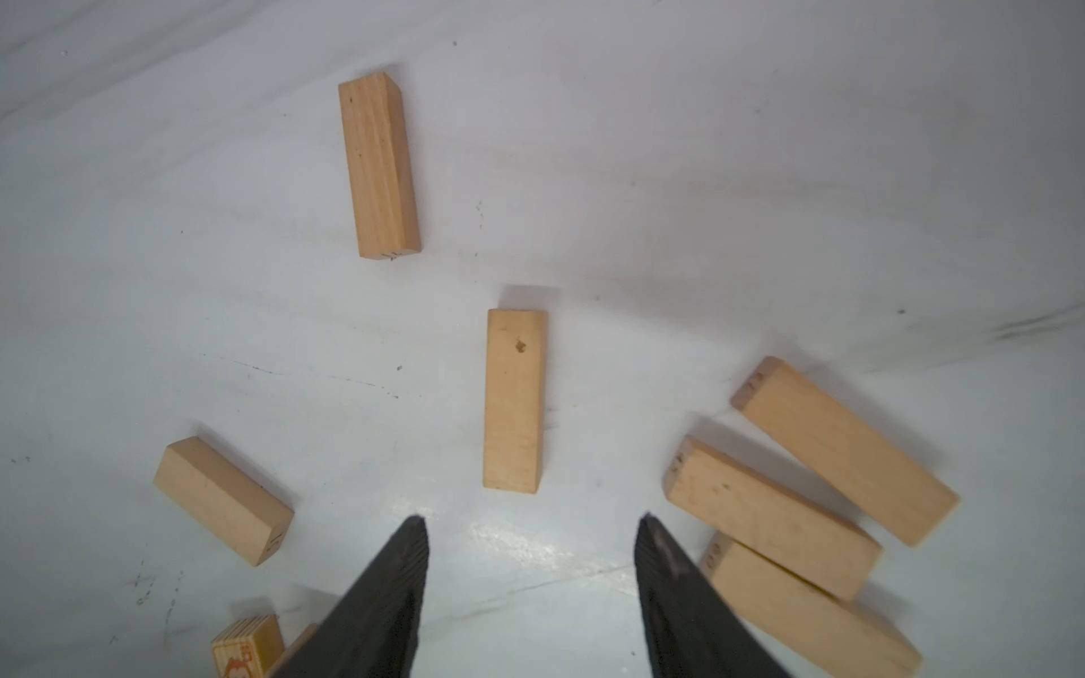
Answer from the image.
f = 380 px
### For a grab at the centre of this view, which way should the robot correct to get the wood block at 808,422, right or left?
right

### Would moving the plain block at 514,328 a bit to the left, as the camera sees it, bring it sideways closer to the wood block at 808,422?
no

